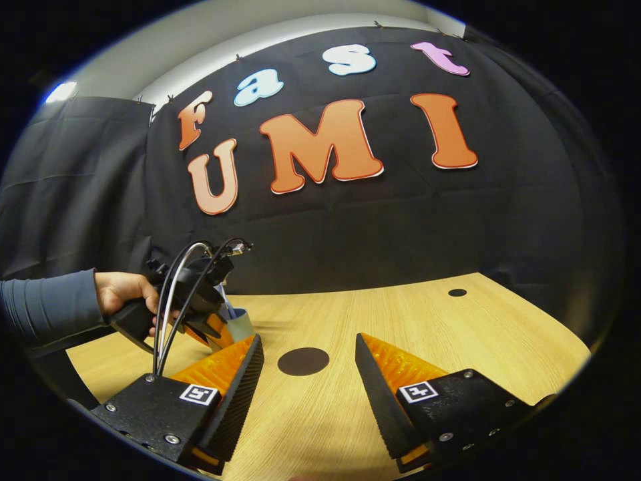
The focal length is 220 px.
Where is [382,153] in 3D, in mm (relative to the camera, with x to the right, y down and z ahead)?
(179, -278, 546)

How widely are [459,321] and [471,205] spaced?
367mm

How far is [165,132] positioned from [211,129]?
15.09 inches

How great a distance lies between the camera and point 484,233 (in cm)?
49.8

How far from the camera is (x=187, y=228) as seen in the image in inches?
33.44

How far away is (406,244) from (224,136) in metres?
0.814

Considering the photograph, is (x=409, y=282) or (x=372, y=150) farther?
(x=409, y=282)

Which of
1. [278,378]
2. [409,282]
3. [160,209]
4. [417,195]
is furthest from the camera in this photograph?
[160,209]

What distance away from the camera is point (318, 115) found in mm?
576

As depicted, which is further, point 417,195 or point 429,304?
point 417,195

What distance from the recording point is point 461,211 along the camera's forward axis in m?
0.511

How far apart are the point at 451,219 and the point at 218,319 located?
2.058 ft

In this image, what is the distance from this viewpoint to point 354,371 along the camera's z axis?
0.912 feet

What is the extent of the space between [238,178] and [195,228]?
1.135 ft

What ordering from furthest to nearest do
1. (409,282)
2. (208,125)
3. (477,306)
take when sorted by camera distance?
(208,125)
(409,282)
(477,306)

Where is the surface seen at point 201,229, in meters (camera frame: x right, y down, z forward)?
(-0.521, -0.059, 0.835)

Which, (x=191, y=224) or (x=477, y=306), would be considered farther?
(x=191, y=224)

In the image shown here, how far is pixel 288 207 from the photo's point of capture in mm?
688

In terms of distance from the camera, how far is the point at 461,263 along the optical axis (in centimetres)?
55.0

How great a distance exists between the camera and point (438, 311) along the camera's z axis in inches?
16.13

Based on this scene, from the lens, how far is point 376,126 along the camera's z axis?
52.8 cm

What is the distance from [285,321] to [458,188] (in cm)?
63.5

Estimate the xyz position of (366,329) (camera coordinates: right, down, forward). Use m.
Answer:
(0.103, 0.217, 0.423)
